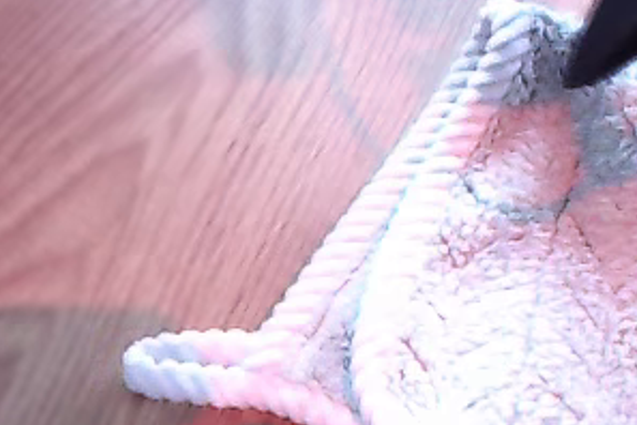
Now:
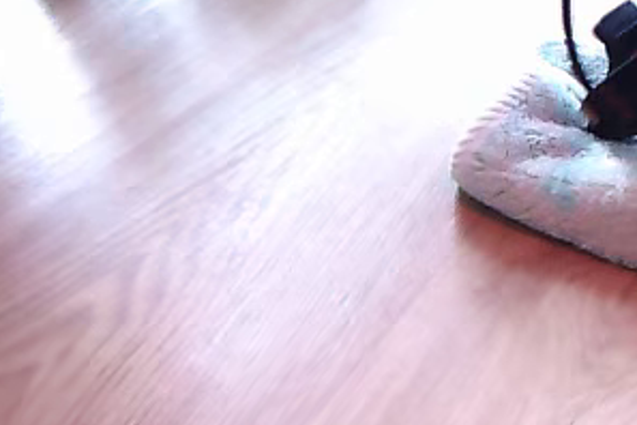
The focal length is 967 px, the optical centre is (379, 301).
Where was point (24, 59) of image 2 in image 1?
out of view
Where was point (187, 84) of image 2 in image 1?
out of view
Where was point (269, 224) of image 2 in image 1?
out of view
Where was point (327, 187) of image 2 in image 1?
out of view
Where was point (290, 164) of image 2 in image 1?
out of view
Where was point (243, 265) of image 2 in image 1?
out of view
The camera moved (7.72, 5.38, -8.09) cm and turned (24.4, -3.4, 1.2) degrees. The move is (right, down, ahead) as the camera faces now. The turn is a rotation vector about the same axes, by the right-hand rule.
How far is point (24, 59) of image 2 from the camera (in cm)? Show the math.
In image 1: out of view, so can't triangulate
Estimated depth ≈ 51.7 cm
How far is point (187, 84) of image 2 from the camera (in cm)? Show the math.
In image 1: out of view, so can't triangulate
Estimated depth ≈ 51.0 cm
